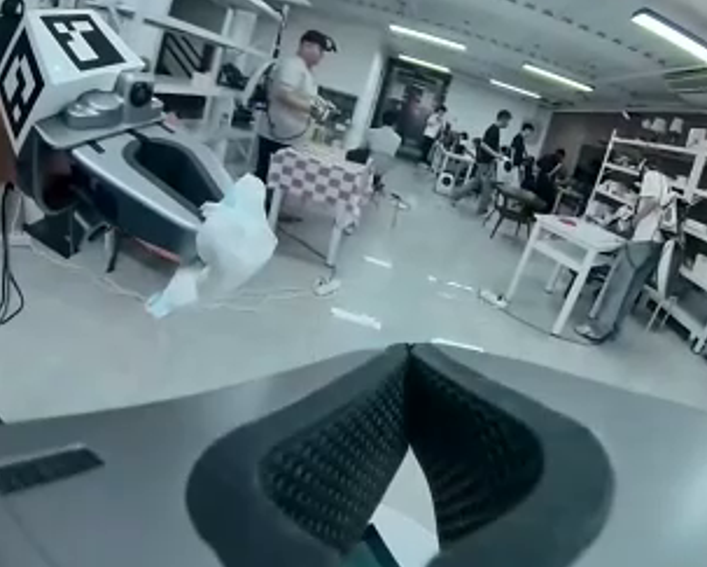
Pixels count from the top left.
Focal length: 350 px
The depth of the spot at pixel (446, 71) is 18 feet.
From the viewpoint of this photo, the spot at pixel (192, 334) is 7 feet away.
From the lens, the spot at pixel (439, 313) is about 10 feet away.
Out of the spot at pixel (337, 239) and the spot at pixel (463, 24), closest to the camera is the spot at pixel (337, 239).
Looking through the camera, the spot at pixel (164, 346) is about 7 feet away.
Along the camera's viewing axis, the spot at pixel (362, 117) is 21 feet out.
